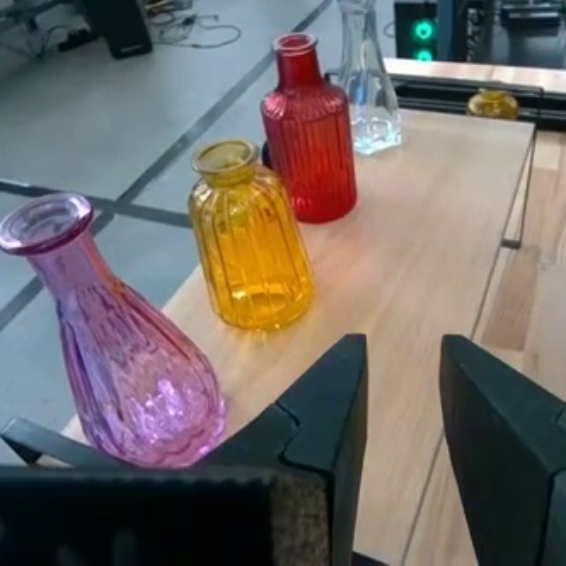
If the amber-yellow vase at (256, 268) and the pink vase at (142, 379) swapped places, which way would the pink vase at (142, 379) have to move across the image, left or right? Format: JSON Answer: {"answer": "right"}
After turning the image a quarter turn counterclockwise, would the pink vase at (142, 379) sit above or below the red vase at (306, 108)? Format: JSON Answer: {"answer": "below"}
Suppose the photo is turned upside down. Does the pink vase at (142, 379) end up nearer the top than the amber-yellow vase at (256, 268)? Format: JSON Answer: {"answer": "yes"}
If the camera focused exactly on the pink vase at (142, 379), would the red vase at (306, 108) be blurred because it lies in front of the focus or behind the focus? Format: JSON Answer: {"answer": "behind the focus"}
If the pink vase at (142, 379) is ranked as more distant from the camera than the red vase at (306, 108), is that ranking correct or wrong? Format: JSON Answer: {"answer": "wrong"}
